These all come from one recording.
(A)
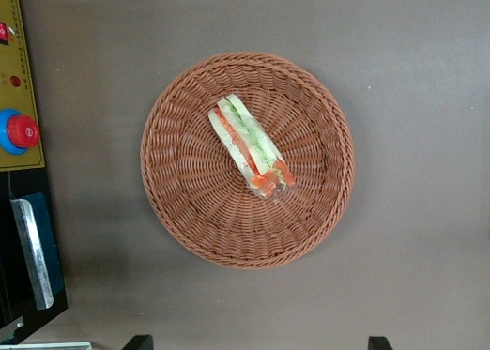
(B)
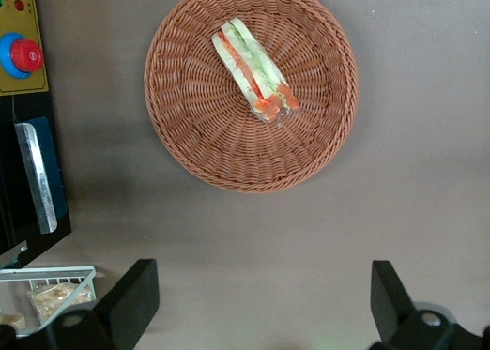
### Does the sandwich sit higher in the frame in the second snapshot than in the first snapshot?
yes

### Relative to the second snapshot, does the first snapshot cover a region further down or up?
up

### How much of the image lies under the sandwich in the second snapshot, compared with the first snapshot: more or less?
more

